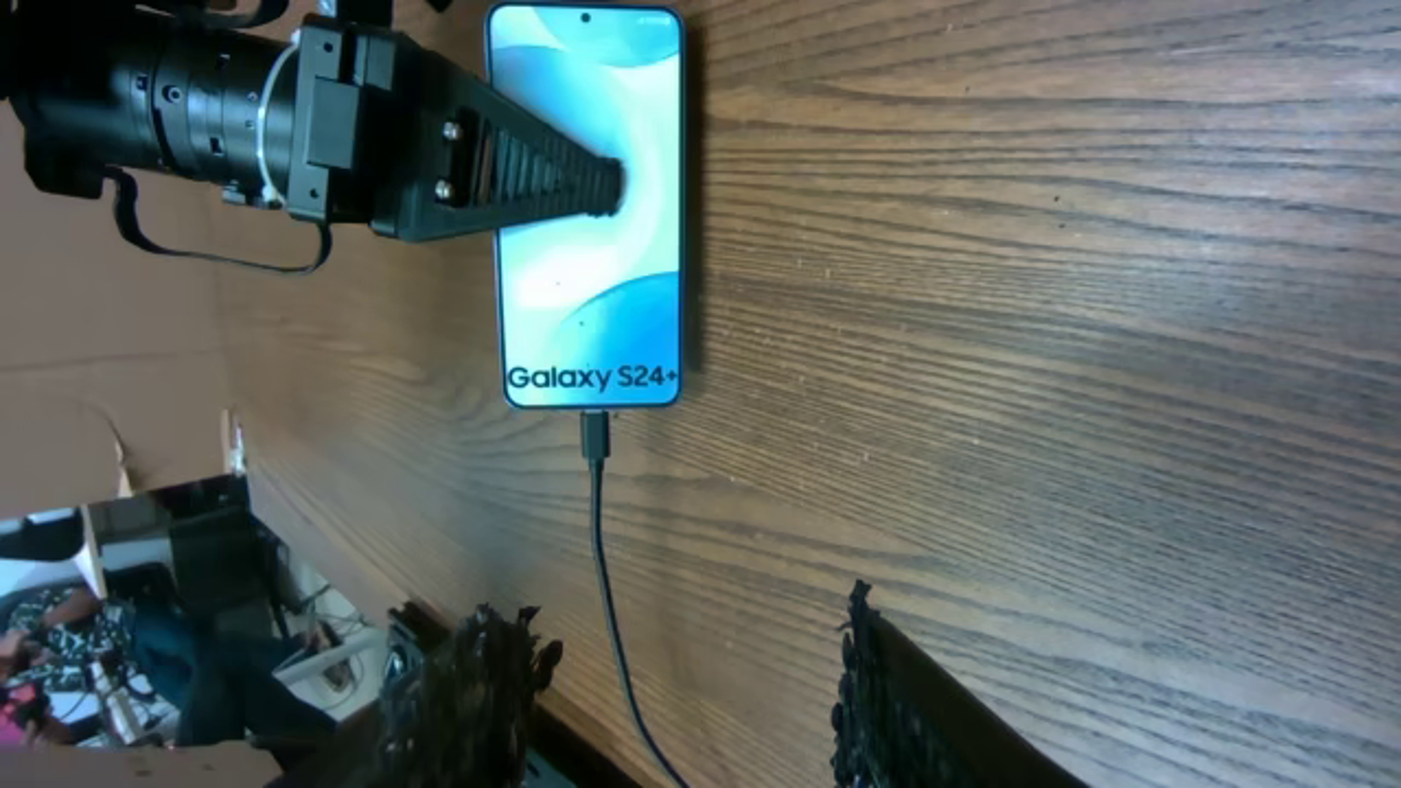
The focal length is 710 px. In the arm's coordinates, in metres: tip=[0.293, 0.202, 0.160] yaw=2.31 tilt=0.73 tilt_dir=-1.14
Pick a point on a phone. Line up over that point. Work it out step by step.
Phone: at (585, 62)
Going straight down, the gripper lands at: (1051, 411)
Offset right in the image ≈ -0.163 m
Offset up in the image ≈ 0.116 m
Image right, in the arm's axes = (cos(yaw), sin(yaw)) = (cos(2.31), sin(2.31)) = (-0.674, 0.739)
Image up, in the arm's axes = (-sin(yaw), cos(yaw)) = (-0.739, -0.674)
Move = offset right × image right + offset up × image up = -0.163 × (-0.674, 0.739) + 0.116 × (-0.739, -0.674) = (0.024, -0.199) m
Target = tip + move = (0.293, 0.202) + (0.024, -0.199) = (0.317, 0.003) m
Distance to move = √(0.024² + (-0.199)²) = 0.200 m
Lined up already (within 0.02 m)? 0.200 ≥ 0.02, so no
